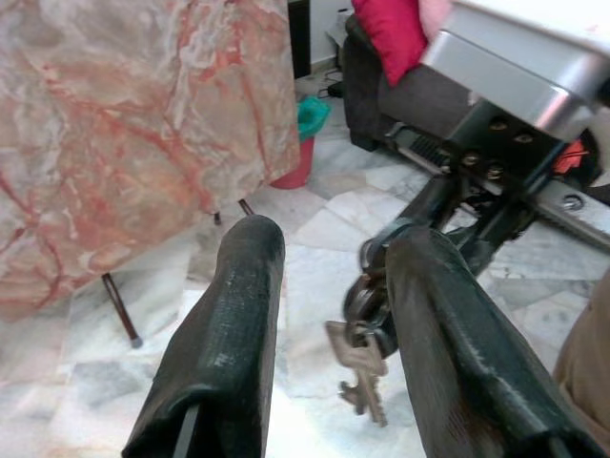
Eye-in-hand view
**Question:** Is the surface at (27, 55) further back in the scene than the surface at (145, 314)?
1: No 2: Yes
**Answer:** 1

**Question:** Is the surface at (6, 178) further back in the scene than the surface at (38, 418)?
1: Yes 2: No
**Answer:** 2

**Question:** Is the surface at (384, 434) further back in the scene than the surface at (539, 277)?
1: No 2: Yes
**Answer:** 1

**Question:** What is the depth value of the surface at (252, 147)?
1: 107.3 cm 2: 72.9 cm
**Answer:** 1

